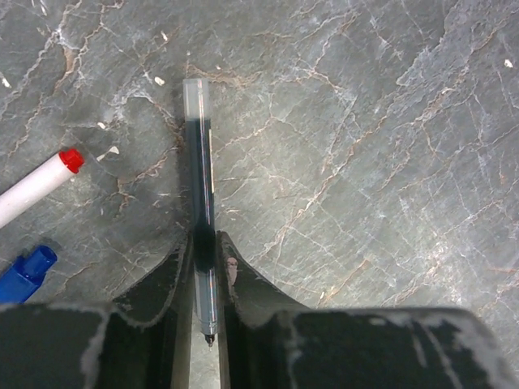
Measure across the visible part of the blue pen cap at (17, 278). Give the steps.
True size ≈ 1.3 cm
Edges: (7, 268), (32, 293)
Apparent size = √((32 - 7)² + (293 - 268)²) = 35 px
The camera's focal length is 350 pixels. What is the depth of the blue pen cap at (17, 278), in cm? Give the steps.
Depth = focal length · true size / apparent size = 350 · 1.3 / 35 = 13.0 cm
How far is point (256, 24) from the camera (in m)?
0.13
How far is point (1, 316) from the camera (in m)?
0.03
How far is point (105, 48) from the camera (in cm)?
12.5
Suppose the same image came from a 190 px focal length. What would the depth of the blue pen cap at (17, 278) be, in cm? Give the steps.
Depth = focal length · true size / apparent size = 190 · 1.3 / 35 = 7.1 cm
